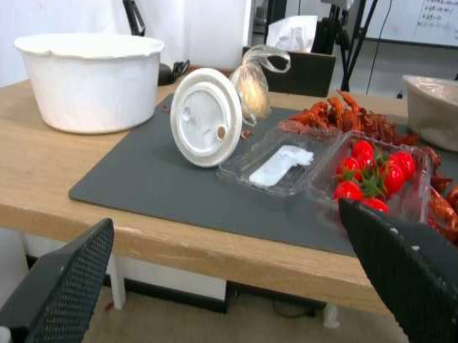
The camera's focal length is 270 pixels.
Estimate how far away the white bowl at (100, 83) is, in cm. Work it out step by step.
Actual size: about 18.5 cm
Edges: (31, 83), (156, 83)
Size in the image = 156 - 31 = 125 px
Distance from the camera = focal length * actual size / size in the image = 270 * 18.5 / 125 = 40.0 cm
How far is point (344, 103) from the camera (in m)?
0.497
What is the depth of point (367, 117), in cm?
46.7
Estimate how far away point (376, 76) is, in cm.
257.2
